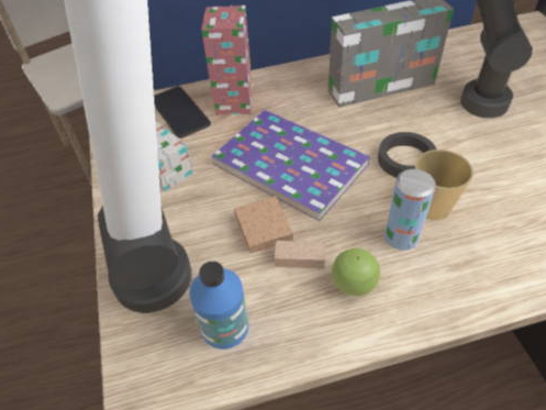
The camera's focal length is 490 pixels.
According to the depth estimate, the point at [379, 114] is 0.986 m from the camera.
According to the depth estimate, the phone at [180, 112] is 1.005 m from the camera.
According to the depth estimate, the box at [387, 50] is 0.936 m from the camera.
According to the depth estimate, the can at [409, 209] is 0.693 m from the camera.
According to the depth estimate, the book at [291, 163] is 0.878 m from the camera.
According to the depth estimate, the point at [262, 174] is 0.864 m from the camera.
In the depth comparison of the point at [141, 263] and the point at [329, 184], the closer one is the point at [141, 263].
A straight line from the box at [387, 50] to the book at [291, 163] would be 0.292 m long.
